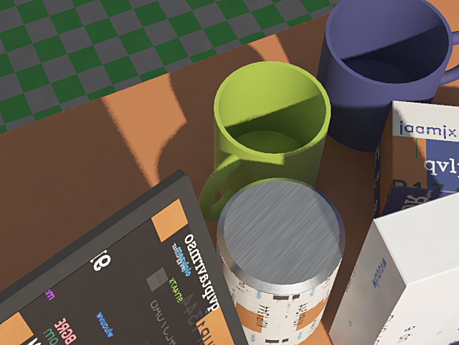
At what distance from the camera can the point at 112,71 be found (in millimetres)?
1684

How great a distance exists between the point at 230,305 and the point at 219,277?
2.6 centimetres

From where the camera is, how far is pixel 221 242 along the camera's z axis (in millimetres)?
444

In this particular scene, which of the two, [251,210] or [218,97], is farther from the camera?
[218,97]

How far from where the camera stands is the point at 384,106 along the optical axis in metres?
0.55

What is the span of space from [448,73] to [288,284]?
0.27 metres

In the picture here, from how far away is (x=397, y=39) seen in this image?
0.61 m

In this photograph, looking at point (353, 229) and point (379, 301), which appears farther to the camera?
point (353, 229)

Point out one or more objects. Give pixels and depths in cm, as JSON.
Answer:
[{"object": "can", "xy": [280, 258], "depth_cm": 43.7}]

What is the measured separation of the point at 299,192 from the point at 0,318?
0.19 m

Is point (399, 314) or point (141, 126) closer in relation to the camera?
point (399, 314)

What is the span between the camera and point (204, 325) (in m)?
0.44

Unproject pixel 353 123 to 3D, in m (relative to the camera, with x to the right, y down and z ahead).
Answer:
(0.091, -0.036, 0.576)

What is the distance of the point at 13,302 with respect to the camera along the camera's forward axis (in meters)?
0.34

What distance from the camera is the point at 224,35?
68.45 inches

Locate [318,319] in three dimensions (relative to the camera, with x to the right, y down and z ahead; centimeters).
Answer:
(5.8, 9.5, 50.8)

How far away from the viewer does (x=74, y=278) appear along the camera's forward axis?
360 millimetres

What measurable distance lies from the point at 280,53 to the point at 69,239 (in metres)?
0.23
